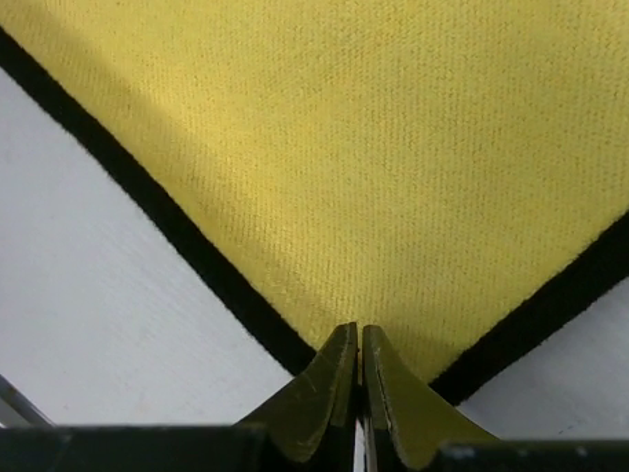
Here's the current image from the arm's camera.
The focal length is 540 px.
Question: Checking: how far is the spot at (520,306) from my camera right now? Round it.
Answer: 13 cm.

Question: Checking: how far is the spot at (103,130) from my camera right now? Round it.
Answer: 18 cm.

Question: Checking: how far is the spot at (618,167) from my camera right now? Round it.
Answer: 11 cm.

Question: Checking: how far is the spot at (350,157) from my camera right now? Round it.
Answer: 15 cm.

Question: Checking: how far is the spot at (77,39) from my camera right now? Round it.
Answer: 18 cm.

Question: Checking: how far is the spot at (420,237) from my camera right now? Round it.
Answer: 14 cm.

